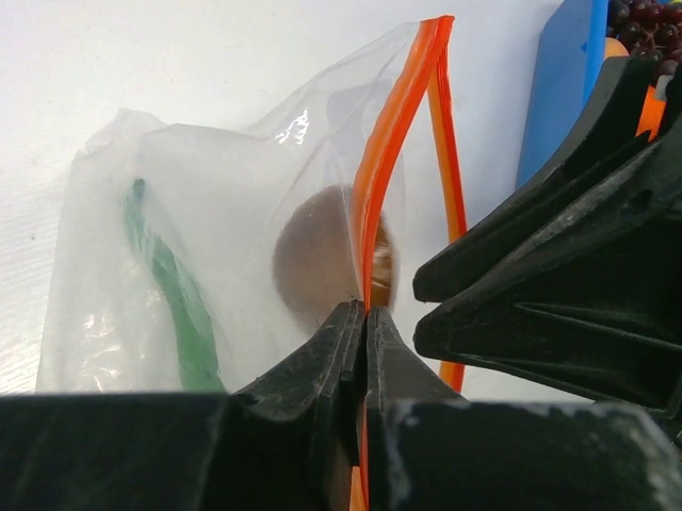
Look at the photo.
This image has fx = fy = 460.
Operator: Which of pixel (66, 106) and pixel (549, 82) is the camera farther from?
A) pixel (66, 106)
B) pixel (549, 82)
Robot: B)
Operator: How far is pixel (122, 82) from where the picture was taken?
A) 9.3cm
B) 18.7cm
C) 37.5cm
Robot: C)
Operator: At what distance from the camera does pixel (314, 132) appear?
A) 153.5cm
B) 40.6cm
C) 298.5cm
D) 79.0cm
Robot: B)
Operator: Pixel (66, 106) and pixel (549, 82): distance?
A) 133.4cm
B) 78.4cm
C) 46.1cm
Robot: C)
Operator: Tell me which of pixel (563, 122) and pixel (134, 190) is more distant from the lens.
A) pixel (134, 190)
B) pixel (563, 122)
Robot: B)
